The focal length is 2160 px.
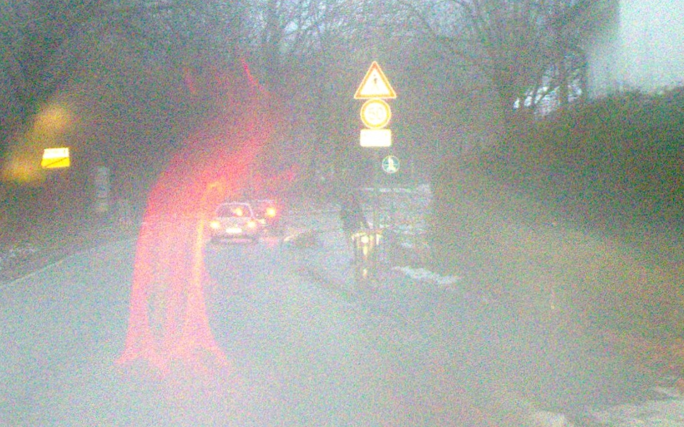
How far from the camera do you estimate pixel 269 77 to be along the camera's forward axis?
43011 millimetres

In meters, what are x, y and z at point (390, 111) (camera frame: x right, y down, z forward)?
(0.98, -2.01, 43.10)

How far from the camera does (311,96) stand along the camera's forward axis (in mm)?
43096

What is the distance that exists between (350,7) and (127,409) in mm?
27516

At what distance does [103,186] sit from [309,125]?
1001 inches

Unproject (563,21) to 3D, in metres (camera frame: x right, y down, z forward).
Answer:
(4.85, -4.18, 47.53)

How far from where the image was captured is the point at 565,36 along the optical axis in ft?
157

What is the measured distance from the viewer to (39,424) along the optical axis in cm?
1454

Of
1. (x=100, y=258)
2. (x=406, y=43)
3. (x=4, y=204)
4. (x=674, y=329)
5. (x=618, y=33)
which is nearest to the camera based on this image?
(x=674, y=329)

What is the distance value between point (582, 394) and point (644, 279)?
12.3ft

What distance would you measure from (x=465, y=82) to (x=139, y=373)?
80.5 ft

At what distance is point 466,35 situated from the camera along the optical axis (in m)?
42.9

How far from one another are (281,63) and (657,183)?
2518cm

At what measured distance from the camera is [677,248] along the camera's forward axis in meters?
18.0

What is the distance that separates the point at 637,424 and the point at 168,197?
54806 millimetres

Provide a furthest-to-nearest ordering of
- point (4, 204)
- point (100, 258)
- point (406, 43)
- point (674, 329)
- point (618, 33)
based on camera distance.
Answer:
point (100, 258) > point (4, 204) > point (406, 43) > point (618, 33) > point (674, 329)

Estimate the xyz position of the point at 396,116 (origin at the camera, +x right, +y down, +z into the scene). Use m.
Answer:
(1.08, -1.91, 43.07)

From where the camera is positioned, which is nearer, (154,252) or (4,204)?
(4,204)

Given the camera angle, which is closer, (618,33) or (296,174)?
(618,33)

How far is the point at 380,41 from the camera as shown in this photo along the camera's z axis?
43099 millimetres

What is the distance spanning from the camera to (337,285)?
43.2 m

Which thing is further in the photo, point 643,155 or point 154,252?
point 154,252

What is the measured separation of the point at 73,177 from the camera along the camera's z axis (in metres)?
67.6
